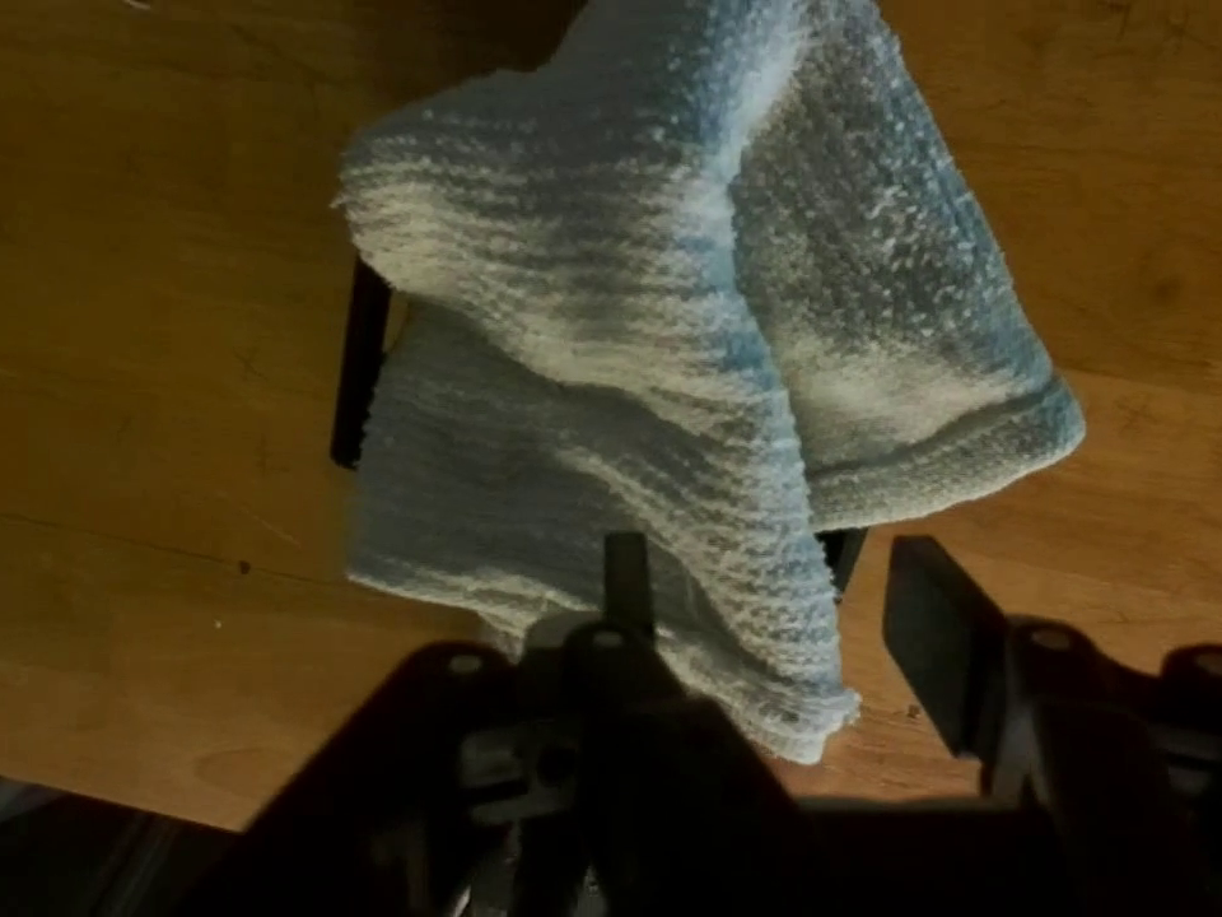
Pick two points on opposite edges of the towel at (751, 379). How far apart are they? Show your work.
True size ~ 15.0 cm
Edge pixels: (377, 389), (1053, 371)
Size in pixels = sqrt((1053 - 377)**2 + (389 - 371)**2) = 676 px
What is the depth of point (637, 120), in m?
0.165
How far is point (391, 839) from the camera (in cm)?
9.0
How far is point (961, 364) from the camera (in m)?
0.188
